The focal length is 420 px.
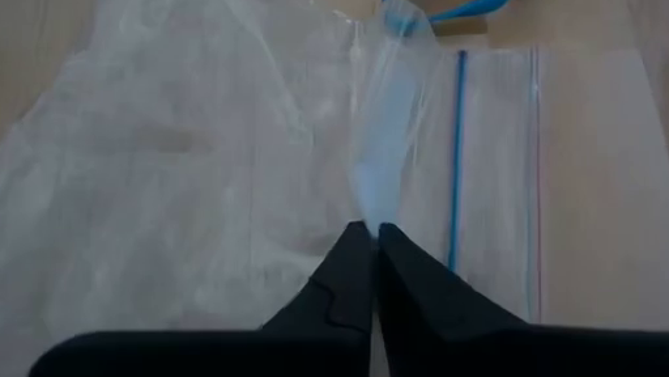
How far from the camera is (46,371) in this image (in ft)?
0.117

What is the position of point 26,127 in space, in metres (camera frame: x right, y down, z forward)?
(-0.093, -0.018, 0.125)

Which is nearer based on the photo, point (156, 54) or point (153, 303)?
point (153, 303)

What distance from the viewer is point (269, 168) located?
0.117 metres

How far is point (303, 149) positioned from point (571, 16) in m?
0.089

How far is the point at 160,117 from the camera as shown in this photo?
12.3 centimetres

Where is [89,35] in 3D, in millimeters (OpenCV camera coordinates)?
(-79, -49, 133)

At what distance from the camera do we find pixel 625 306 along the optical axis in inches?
4.03

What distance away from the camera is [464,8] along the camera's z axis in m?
0.125

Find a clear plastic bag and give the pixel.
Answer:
(196, 185)

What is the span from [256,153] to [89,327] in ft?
0.204

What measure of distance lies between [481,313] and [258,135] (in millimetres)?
79

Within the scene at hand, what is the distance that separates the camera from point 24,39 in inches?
5.28

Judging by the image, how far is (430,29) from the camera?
12.6 cm

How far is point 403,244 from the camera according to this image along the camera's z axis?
9.1 cm

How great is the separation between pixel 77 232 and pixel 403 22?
11.1cm

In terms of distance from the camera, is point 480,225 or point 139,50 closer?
point 480,225
